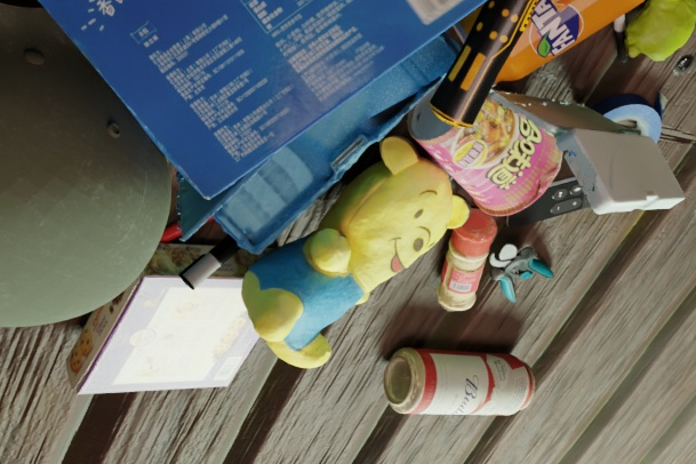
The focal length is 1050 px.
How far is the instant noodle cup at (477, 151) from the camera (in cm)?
87.6
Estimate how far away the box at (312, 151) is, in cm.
76.4
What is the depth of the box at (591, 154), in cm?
85.6
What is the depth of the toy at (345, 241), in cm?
87.5
